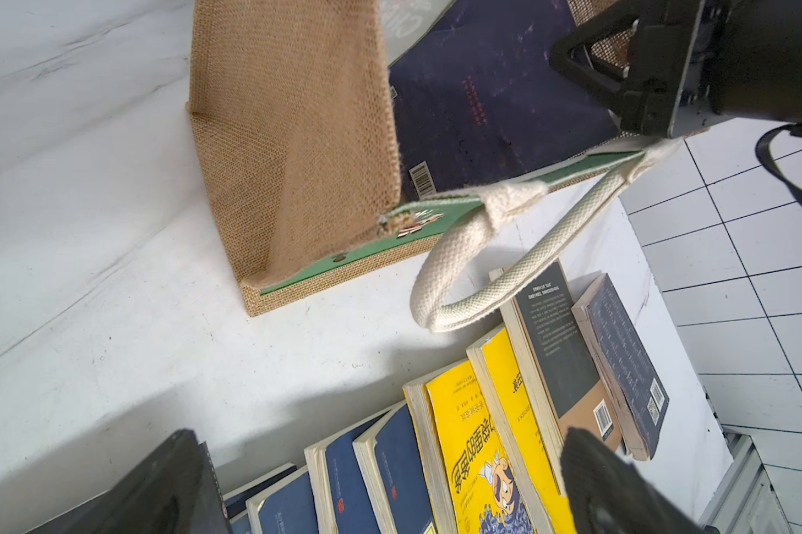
Hand placement for shoving the navy book at x=492, y=116 away from the gripper: right or left side of it, from the camera's view?
Options: right | left

left

Which is nearer to bumping into the bottom border of the picture: the yellow book at x=492, y=357 or the navy book at x=492, y=116?
Options: the navy book | the yellow book

the yellow book

